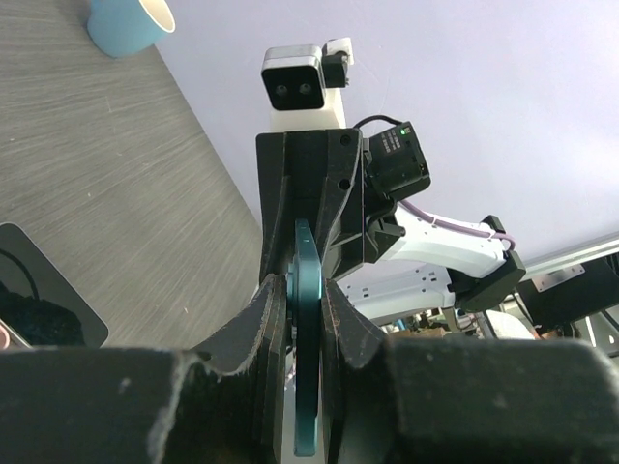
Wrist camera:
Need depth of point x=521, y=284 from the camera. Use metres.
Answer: 0.985 m.
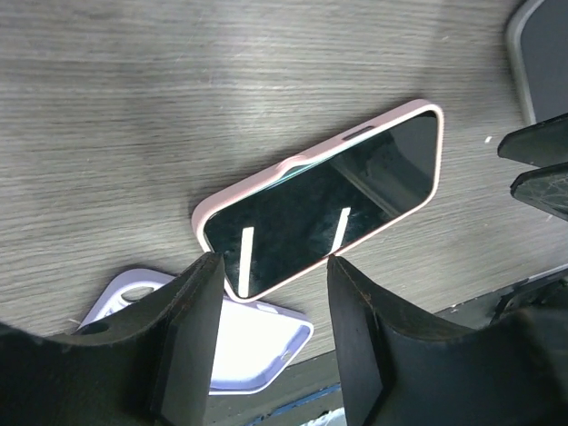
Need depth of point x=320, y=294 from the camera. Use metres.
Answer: 0.261 m.
